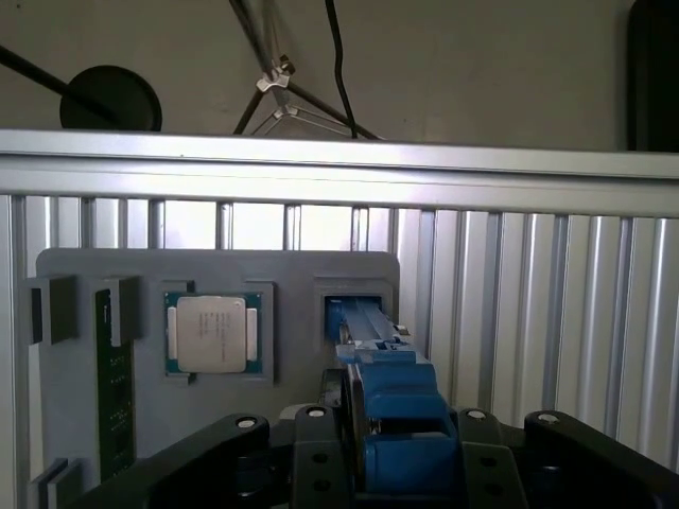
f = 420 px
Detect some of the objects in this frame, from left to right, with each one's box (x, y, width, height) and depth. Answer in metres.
- gray plastic board: [27, 249, 372, 240], 0.241 m
- green RAM stick: [95, 291, 41, 191], 0.229 m
- metal tripod stand: [230, 0, 150, 139], 0.723 m

